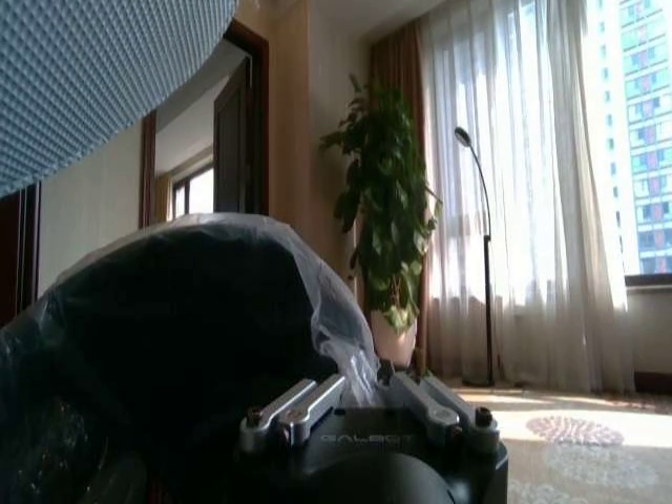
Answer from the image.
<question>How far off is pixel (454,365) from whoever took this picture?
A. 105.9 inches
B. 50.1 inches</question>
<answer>A</answer>
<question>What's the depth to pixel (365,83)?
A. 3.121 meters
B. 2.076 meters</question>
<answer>A</answer>
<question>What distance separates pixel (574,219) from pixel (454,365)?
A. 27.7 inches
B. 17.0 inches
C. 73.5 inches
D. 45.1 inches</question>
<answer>D</answer>
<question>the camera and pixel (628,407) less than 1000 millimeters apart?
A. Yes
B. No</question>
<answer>B</answer>
